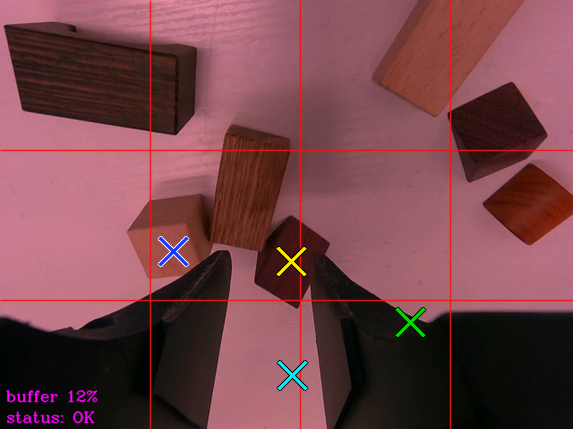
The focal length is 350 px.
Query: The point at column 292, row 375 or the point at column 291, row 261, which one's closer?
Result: the point at column 291, row 261
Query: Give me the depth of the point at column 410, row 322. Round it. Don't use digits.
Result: seven centimetres
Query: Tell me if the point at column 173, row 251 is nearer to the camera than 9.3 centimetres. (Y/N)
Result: N
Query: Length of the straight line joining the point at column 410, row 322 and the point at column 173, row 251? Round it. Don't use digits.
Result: twelve centimetres
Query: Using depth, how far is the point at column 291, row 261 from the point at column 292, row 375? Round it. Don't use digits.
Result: twelve centimetres
